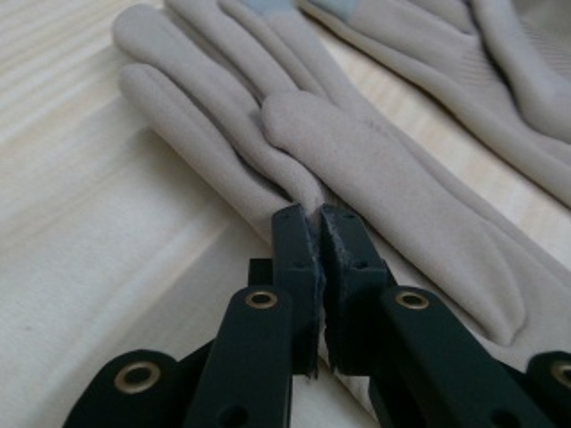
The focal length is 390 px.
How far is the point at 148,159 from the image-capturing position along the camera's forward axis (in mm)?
128

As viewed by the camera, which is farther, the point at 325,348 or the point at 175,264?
the point at 175,264

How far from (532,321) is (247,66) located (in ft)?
0.391

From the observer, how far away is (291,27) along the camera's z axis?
0.507ft

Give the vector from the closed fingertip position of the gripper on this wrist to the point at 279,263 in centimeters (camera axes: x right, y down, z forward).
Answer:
(-0.9, 0.3, -3.3)

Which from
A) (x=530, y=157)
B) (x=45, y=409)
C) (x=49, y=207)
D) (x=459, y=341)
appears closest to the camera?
(x=459, y=341)

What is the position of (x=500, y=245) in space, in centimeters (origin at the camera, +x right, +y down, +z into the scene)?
(6.8, 1.0, 12.4)

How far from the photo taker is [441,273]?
106 mm

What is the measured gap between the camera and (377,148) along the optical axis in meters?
0.117

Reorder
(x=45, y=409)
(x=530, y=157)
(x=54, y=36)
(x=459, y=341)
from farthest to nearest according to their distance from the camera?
1. (x=530, y=157)
2. (x=54, y=36)
3. (x=45, y=409)
4. (x=459, y=341)

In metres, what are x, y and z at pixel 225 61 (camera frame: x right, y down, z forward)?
(-0.021, -0.055, 0.138)

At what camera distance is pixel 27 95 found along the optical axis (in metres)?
0.129

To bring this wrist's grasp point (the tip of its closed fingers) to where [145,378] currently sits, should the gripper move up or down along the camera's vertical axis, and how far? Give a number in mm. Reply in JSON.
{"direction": "down", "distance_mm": 17}

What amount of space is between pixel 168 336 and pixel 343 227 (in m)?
0.058

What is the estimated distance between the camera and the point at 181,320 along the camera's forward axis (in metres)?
0.110

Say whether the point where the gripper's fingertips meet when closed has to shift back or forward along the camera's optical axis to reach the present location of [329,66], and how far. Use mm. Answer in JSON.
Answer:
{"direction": "forward", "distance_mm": 38}

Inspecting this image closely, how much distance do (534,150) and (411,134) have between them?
0.175ft

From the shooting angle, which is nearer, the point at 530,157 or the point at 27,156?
the point at 27,156

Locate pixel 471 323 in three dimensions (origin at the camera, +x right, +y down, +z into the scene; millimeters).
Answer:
(51, 30, 106)

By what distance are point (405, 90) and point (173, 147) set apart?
0.110m

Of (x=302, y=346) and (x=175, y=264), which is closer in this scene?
(x=302, y=346)

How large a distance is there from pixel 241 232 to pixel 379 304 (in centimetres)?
4.9

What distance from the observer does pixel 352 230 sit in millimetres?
90

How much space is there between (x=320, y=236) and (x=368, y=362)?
0.033 metres

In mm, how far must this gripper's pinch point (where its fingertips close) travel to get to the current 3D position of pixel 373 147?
34

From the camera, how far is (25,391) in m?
0.095

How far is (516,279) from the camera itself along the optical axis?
0.386 feet
